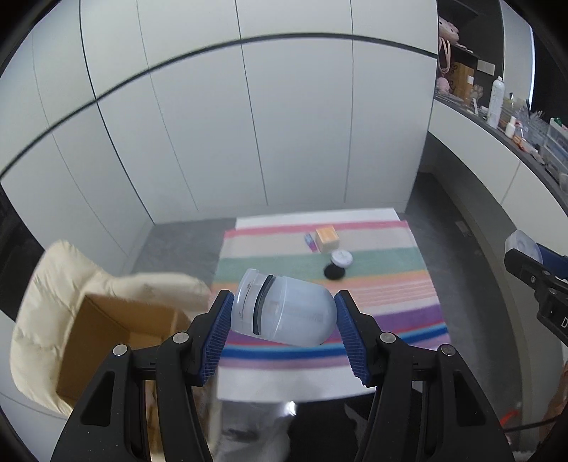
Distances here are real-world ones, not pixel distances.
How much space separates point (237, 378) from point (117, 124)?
1.371 meters

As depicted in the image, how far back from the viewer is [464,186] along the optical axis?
1.197 meters

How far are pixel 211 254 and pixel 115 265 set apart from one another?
633 mm

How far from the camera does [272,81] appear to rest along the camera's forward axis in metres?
0.775

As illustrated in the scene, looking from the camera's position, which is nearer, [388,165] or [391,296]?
[391,296]

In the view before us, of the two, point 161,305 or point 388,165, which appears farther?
point 388,165

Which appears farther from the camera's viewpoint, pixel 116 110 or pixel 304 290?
pixel 116 110

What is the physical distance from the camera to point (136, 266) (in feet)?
4.012

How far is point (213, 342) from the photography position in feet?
0.261

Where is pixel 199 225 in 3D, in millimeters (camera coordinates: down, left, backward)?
(-100, 558, -1402)

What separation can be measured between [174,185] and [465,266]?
1.864m

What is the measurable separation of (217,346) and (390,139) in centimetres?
118.3

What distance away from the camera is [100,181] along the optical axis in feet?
2.947

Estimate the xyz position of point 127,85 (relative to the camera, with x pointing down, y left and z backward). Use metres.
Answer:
(-0.802, 0.803, -0.698)

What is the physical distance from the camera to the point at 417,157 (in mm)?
997

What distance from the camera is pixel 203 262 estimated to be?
119.7 centimetres

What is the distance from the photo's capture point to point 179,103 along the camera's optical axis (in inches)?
32.69

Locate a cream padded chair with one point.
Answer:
(46, 306)

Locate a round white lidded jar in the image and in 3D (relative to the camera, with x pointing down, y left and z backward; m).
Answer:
(341,258), at (0.047, -0.153, -0.553)

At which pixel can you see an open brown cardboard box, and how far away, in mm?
(107, 341), 392 mm
